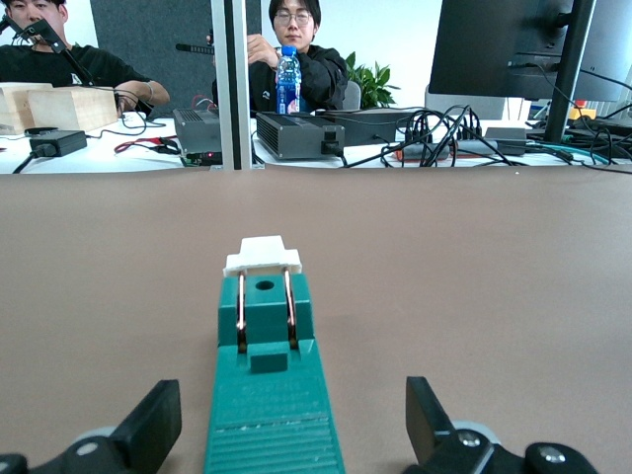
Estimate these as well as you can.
the switch at 267,395 range from camera: 13.4 cm
the surface at 355,144 vs the surface at 438,220 farther: The surface at 355,144
distance from camera to the surface at 536,37: 78.9 cm
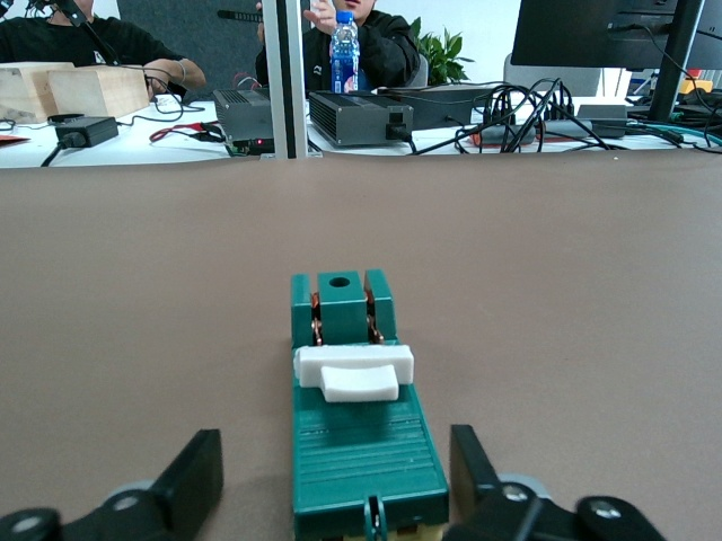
the switch at 358,433 range from camera: 13.0 cm
the surface at 429,343 vs the surface at 47,218 farther: The surface at 47,218
distance from camera to the surface at 653,472: 15.3 cm
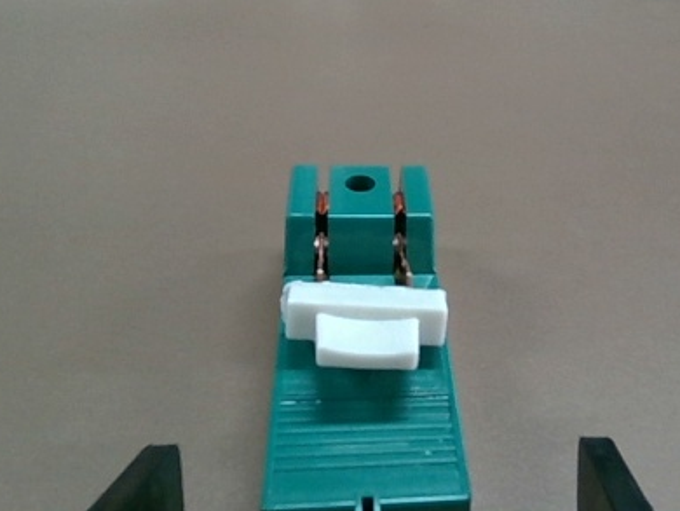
the white lever at 365,325 range from camera: 15.2 cm
the surface at 647,403 vs the surface at 611,309 farther: The surface at 611,309
distance from camera to the surface at 539,422: 18.3 cm
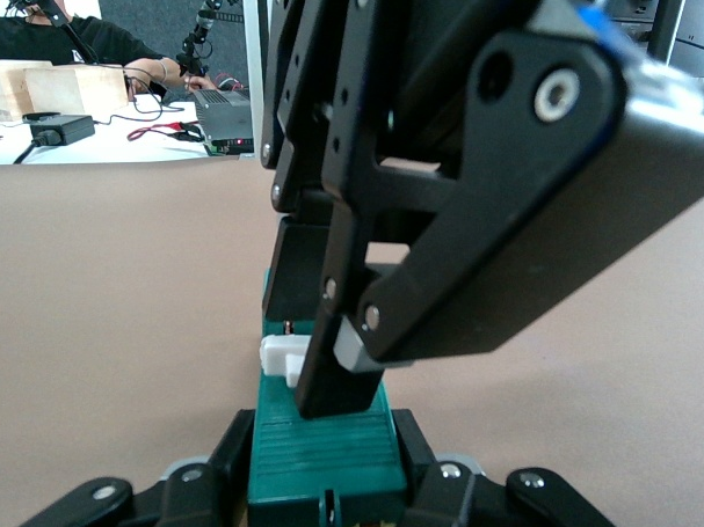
the load switch at 323,449 range from camera: 12.3 cm
the surface at 328,519 vs the surface at 382,335 farther: The surface at 328,519
distance from camera to the surface at 215,297: 25.8 cm
